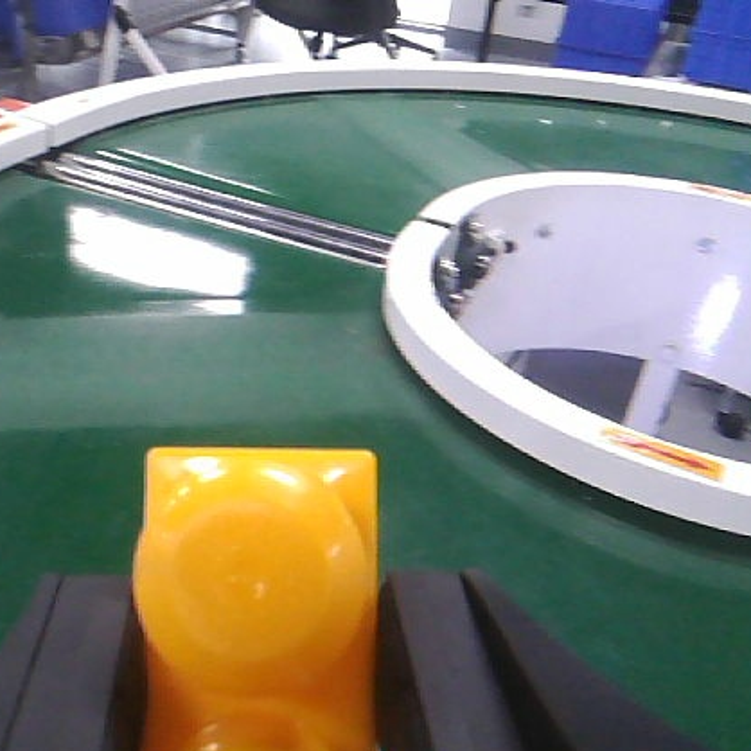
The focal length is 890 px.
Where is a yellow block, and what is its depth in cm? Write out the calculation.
Location: (257, 539)
Edges: (144, 654), (374, 656)
Size in pixels = √((374 − 144)² + (656 − 654)²) = 230 px
Physical size ≈ 2.9 cm
Depth = focal length × physical size ÷ size in pixels = 890 × 2.9 ÷ 230 = 11.2 cm
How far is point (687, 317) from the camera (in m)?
1.138
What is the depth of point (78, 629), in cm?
10.4
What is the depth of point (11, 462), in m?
0.622
